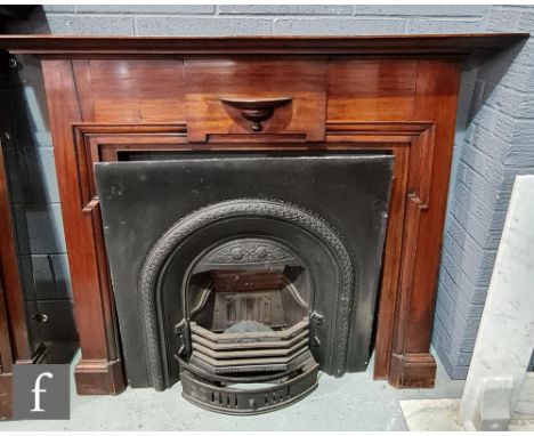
need width of the arched cast iron surround @ column 243, row 212
A: 4 ft
B: 1 ft
C: 9 ft
D: 2 ft
D
The cast iron fireplace insert @ column 245, row 269 and the carved wooden bracket @ column 257, row 109: distance?
A: 2 ft
B: 1 ft
A
how wide is the cast iron fireplace insert @ column 245, row 269, more than 6.5 ft?
A: Yes
B: No
B
